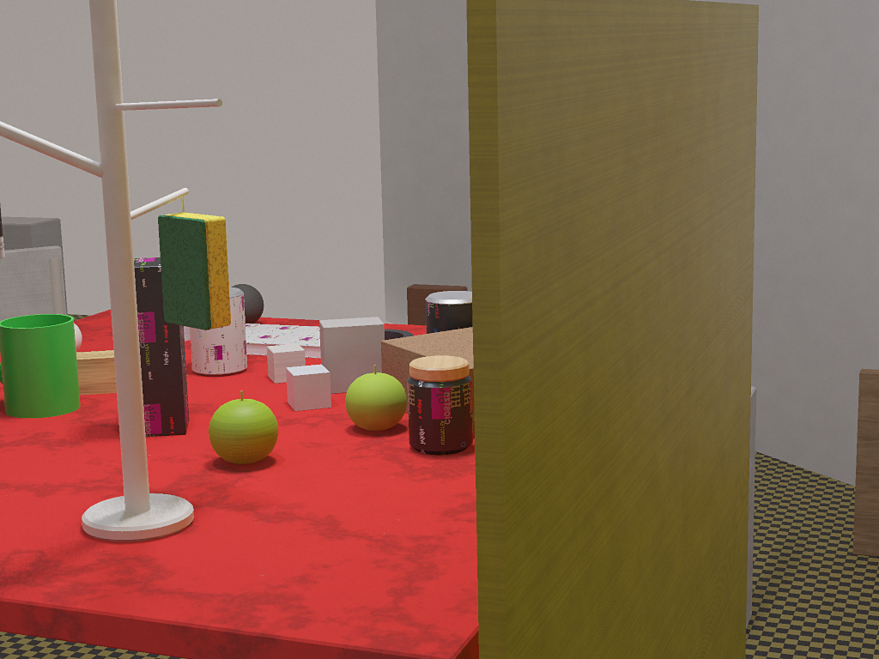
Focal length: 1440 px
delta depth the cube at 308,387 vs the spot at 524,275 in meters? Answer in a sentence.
The gap is 0.72 metres.
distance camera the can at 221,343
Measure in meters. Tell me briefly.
Maybe 1.90 metres.
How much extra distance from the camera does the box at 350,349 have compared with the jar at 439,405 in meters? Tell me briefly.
Roughly 0.28 metres farther from the camera.
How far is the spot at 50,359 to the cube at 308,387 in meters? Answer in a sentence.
It's about 0.31 metres.
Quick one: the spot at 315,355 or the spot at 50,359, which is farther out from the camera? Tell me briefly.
Looks like the spot at 315,355.
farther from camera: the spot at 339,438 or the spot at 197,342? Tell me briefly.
Looks like the spot at 197,342.
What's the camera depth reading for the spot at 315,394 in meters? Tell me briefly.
Maybe 1.73 metres.
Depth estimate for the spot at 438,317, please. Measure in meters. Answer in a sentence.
The spot at 438,317 sits about 1.83 metres away.
